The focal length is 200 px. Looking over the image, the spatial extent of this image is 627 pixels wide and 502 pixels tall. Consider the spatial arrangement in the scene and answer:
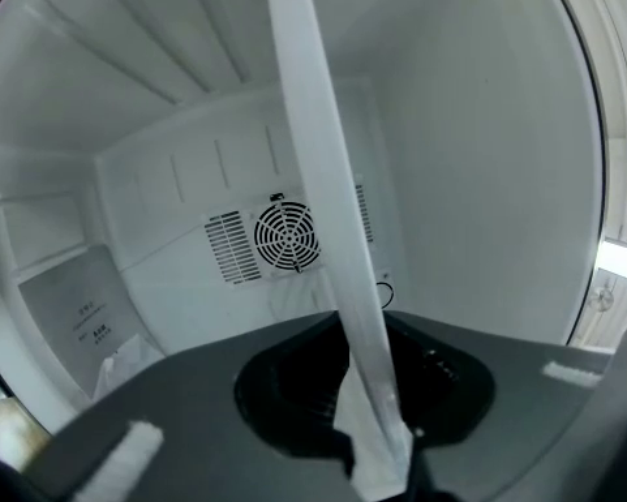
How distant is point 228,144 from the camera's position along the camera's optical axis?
6.43 inches

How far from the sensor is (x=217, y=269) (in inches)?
7.88

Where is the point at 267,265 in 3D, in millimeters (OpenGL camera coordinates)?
(-44, -14, -195)

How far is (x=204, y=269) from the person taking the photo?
0.201 metres

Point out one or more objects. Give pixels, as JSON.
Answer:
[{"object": "round fan grille", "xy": [286, 236]}, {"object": "shelf", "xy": [317, 150]}]

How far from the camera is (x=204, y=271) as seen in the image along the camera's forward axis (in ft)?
0.663

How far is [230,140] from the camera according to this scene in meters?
0.162

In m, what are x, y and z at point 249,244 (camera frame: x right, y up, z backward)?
(-0.060, 0.005, -0.190)

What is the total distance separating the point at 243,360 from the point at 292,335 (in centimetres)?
2.0

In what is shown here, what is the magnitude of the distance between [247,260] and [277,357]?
145 millimetres

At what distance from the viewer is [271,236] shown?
18.5cm

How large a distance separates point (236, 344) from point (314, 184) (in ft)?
0.198

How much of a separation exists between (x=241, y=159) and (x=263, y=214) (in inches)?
2.10

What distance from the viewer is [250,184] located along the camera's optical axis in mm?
172

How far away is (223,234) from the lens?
0.188 meters
